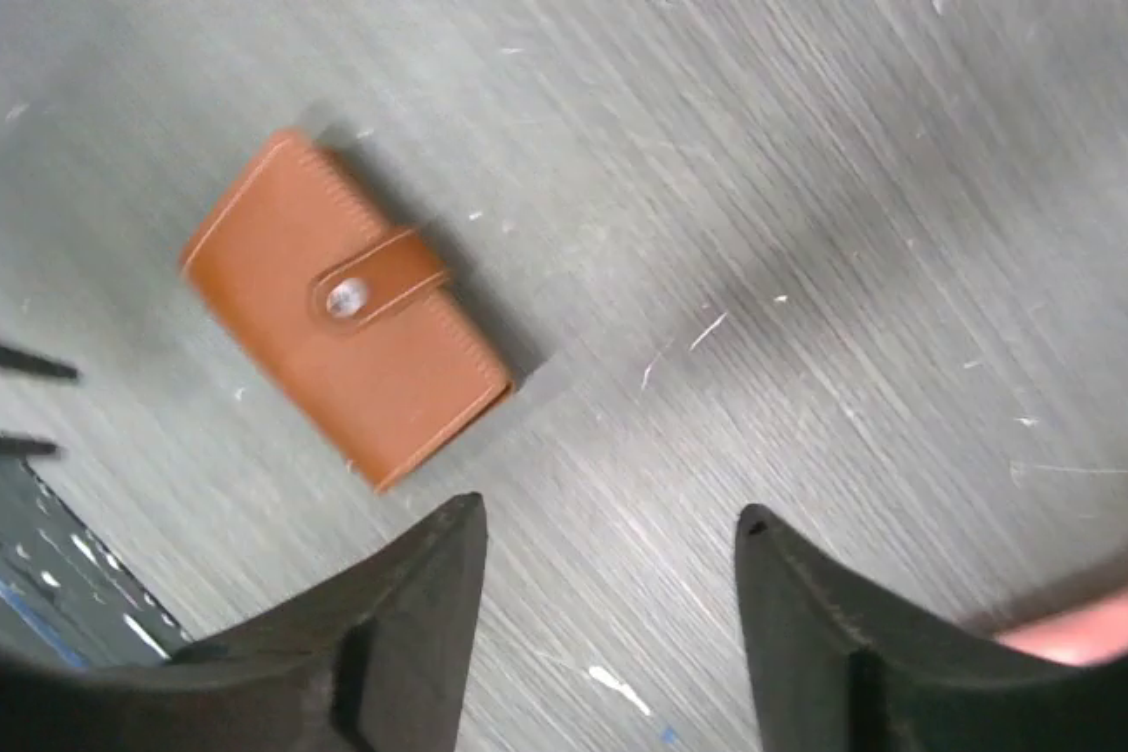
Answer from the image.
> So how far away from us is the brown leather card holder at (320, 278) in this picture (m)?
Roughly 0.241 metres from the viewpoint.
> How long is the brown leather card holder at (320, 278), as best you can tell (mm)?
Best guess, 104 millimetres.
